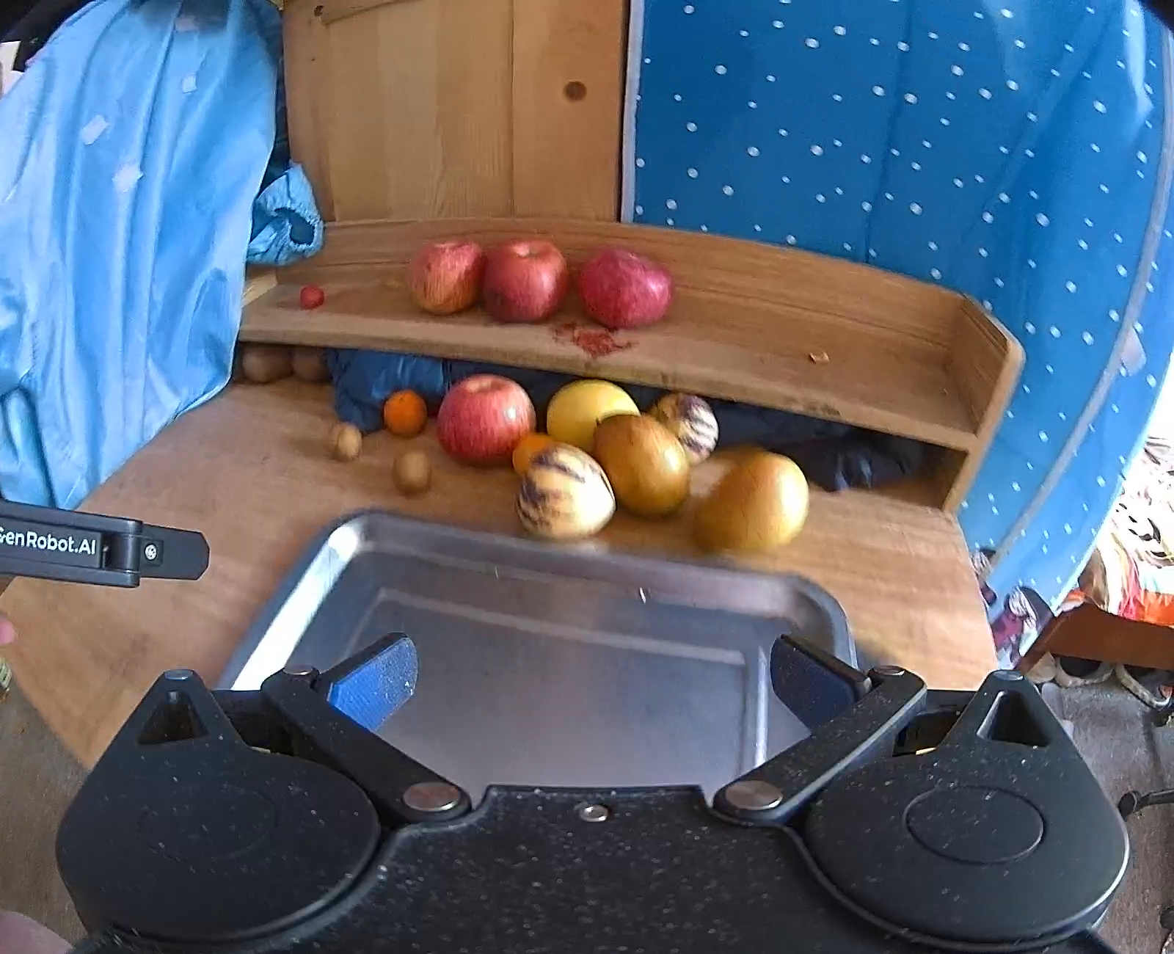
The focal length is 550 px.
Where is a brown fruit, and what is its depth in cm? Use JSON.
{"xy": [753, 501], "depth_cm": 29.2}
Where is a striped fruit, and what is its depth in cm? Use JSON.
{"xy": [563, 494], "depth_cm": 29.6}
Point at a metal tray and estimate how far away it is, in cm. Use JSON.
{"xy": [309, 566], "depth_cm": 28.4}
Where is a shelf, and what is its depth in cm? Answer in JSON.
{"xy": [844, 346], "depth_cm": 39.7}
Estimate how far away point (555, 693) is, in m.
0.248
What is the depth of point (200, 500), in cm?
34.0
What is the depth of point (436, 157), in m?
0.411
